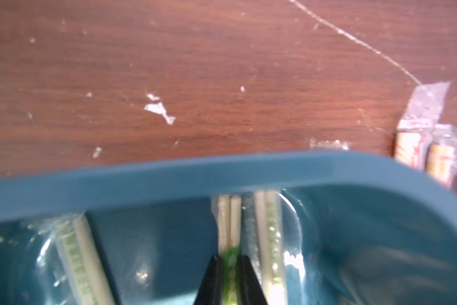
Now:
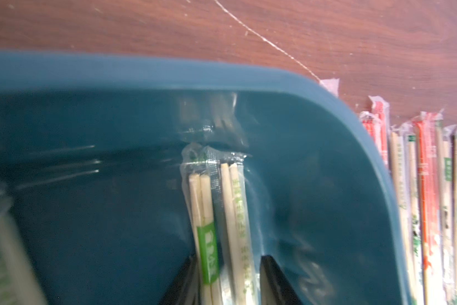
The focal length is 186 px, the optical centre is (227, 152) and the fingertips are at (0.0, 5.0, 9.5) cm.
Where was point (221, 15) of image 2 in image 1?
[286, 7]
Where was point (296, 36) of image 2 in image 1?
[390, 20]
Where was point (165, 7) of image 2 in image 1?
[220, 8]
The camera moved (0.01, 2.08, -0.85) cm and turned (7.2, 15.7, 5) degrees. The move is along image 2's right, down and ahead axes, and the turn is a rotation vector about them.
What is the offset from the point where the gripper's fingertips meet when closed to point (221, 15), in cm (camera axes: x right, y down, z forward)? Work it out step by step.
Match in image 1: (286, 7)
Lens distortion: small
Corrected for the turn = (286, 7) rotated by (-7.2, -15.7, -5) degrees = (220, 44)
Disparity in y = 44 - 15 = 29 px
Pixels from centre = 44 - 152 = -108 px
Depth = (focal length * move down - pixels from centre * move ahead) / disparity = (186 * 2.08 - (-108) * (-0.85)) / 29 = (386.88 - 91.8) / 29 = 295.08 / 29 = 10.2 cm
Right of the camera ~ -0.3 cm
Down from the camera ~ -7.0 cm
Offset = (right, down, depth) - fingertips = (-0.3, -7.0, 10.2) - (0.0, 5.0, 9.5) = (-0.3, -12.0, 0.7) cm
Is that point where the fingertips would close? no
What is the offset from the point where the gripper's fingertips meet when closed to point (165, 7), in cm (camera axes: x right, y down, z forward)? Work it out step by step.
Match in image 1: (220, 8)
Lens distortion: small
Corrected for the turn = (220, 8) rotated by (-7.2, -15.7, -5) degrees = (158, 39)
Disparity in y = 39 - 7 = 32 px
Pixels from centre = 39 - 152 = -113 px
Depth = (focal length * move down - pixels from centre * move ahead) / disparity = (186 * 2.08 - (-113) * (-0.85)) / 32 = (386.88 - 96.05) / 32 = 290.83 / 32 = 9.1 cm
Right of the camera ~ -3.0 cm
Down from the camera ~ -6.6 cm
Offset = (right, down, depth) - fingertips = (-3.0, -6.6, 9.1) - (0.0, 5.0, 9.5) = (-3.0, -11.6, -0.4) cm
Is that point where the fingertips would close? no
